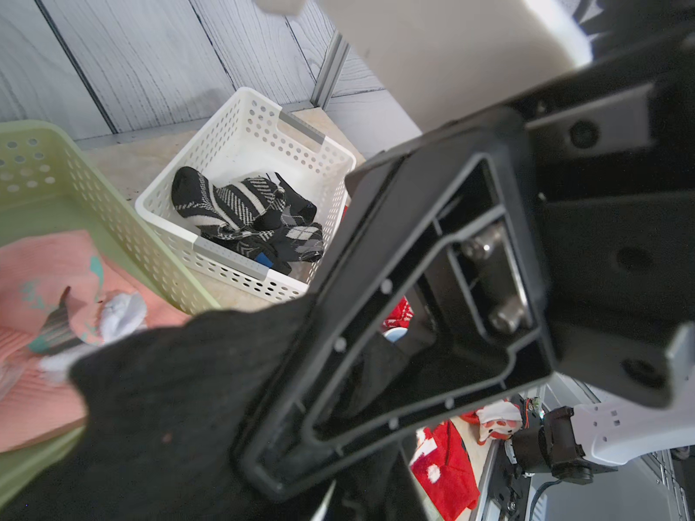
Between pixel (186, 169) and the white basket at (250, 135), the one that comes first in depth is pixel (186, 169).
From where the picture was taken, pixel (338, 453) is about 0.063 meters away.
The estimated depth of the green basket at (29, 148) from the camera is 0.312 meters.
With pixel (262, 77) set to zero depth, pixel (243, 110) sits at -0.089 meters.
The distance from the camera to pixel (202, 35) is 0.453 meters.
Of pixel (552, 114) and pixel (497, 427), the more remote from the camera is pixel (497, 427).
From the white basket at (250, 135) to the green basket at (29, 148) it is 0.272 meters.
